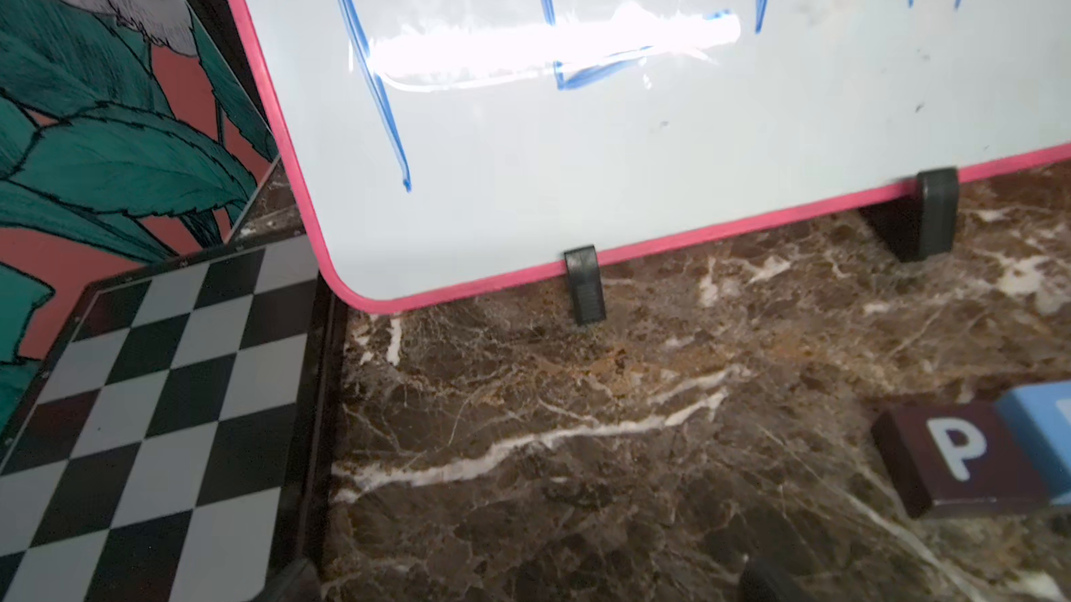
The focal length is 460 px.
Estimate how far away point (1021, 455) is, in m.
0.133
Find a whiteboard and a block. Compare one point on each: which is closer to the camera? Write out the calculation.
Whiteboard: at (532, 92), depth ≈ 17.8 cm
Block: at (957, 463), depth ≈ 13.5 cm
Depths: 13.5 < 17.8
Answer: block
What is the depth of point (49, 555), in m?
0.158
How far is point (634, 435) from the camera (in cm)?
17.3
